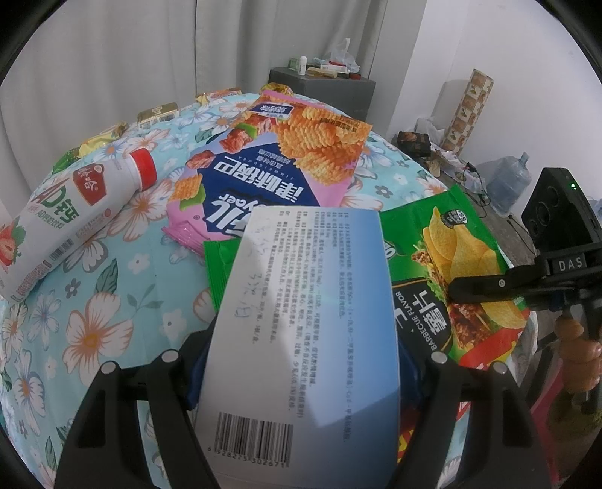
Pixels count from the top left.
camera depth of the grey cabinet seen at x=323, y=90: 92.5 cm.
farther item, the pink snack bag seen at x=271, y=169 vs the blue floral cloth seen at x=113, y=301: The pink snack bag.
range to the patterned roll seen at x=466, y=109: 103.9 cm.
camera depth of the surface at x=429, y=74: 104.2 cm.
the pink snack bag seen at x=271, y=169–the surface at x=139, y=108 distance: 94.0 cm.
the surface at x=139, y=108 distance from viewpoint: 63.7 cm.
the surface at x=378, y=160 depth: 24.8 cm.
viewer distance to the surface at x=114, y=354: 9.5 cm.
